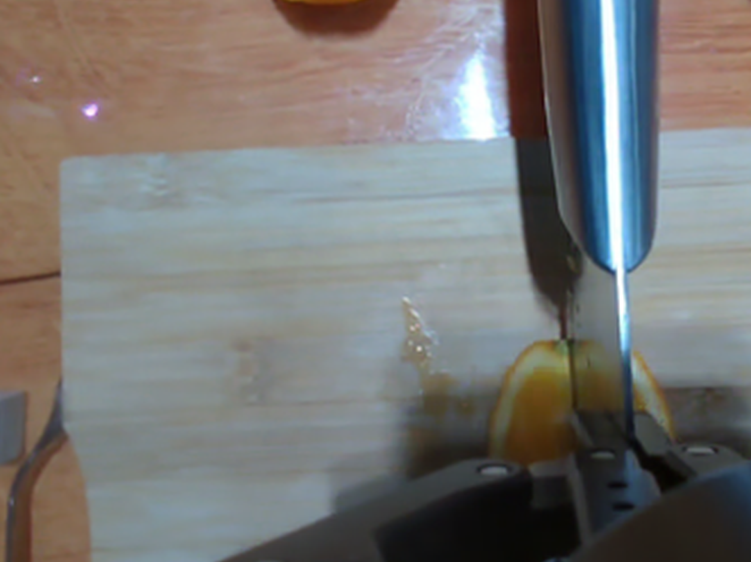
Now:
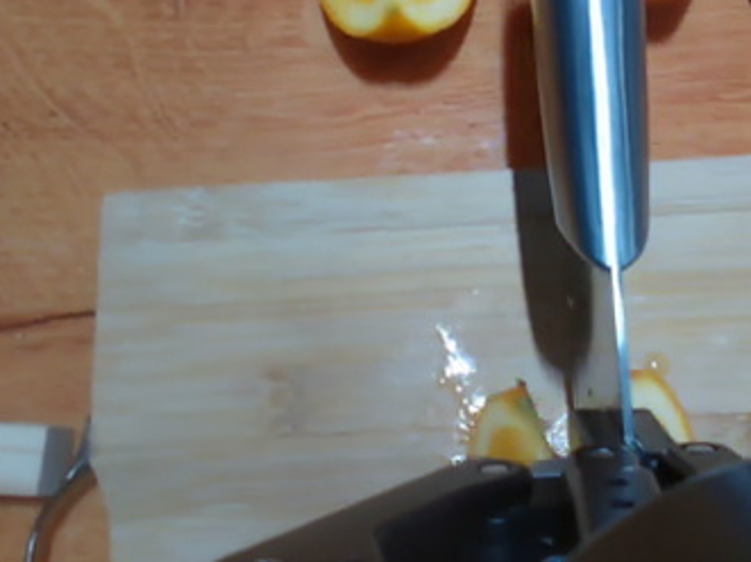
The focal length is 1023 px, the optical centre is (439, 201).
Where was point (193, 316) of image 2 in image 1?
[134, 290]
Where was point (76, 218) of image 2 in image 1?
[10, 181]
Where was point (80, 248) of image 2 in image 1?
[17, 212]
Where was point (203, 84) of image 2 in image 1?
[132, 37]
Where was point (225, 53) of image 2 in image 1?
[154, 1]
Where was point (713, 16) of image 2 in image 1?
out of view
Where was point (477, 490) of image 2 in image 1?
on the gripper
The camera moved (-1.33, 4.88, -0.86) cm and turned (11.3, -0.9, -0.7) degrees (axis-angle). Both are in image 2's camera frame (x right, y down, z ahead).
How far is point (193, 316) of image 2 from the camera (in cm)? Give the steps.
In image 1: (134, 290)
Lens distortion: small
With the camera's turn undone = (134, 290) rotated by (-11.3, 0.9, 0.7) degrees = (138, 495)
Parallax in y = 495 − 316 = 179 px
Pixels from centre = 495 − 201 = 294 px
Depth = (focal length × move down − pixels from centre × move ahead) / parallax = (1023 × 4.88 − 294 × (-0.86)) / 179 = (4992.24 − (-252.84)) / 179 = 5245.08 / 179 = 29.3 cm
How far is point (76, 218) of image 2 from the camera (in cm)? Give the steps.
In image 1: (10, 181)
Lens distortion: small
With the camera's turn undone = (10, 181) rotated by (-11.3, 0.9, 0.7) degrees = (21, 379)
Parallax in y = 379 − 218 = 161 px
Pixels from centre = 379 − 201 = 178 px
Depth = (focal length × move down − pixels from centre × move ahead) / parallax = (1023 × 4.88 − 178 × (-0.86)) / 161 = (4992.24 − (-153.08)) / 161 = 5145.32 / 161 = 32.0 cm
